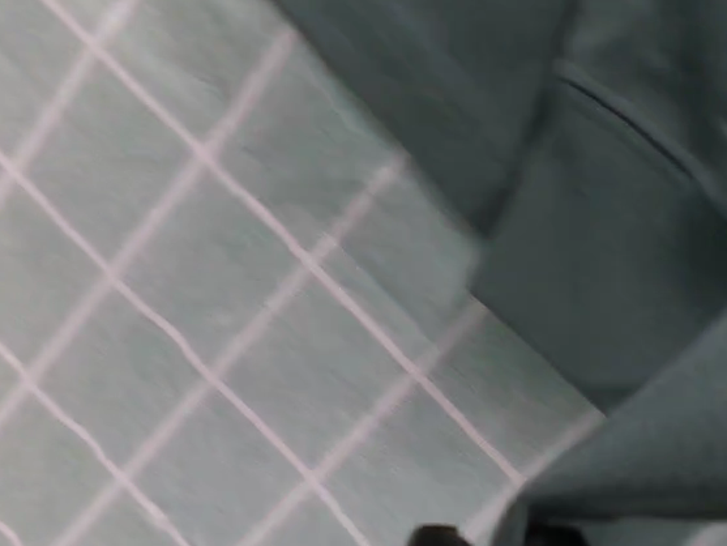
Depth order question: does point (159, 363) come after point (501, 170) going away from the camera?
A. No
B. Yes
B. Yes
Depth order question: does point (671, 200) come after point (149, 370) going away from the camera?
A. Yes
B. No
B. No
Tell me the distance from the viewpoint to point (226, 120).
A. 20.0 cm
B. 50.7 cm
C. 31.8 cm
C. 31.8 cm
depth of point (238, 359)
A. 33.2 cm
B. 152.2 cm
C. 71.1 cm
D. 15.5 cm
A. 33.2 cm
distance camera point (487, 500)
A. 31.2 cm
B. 47.6 cm
C. 72.7 cm
D. 111.0 cm
A. 31.2 cm
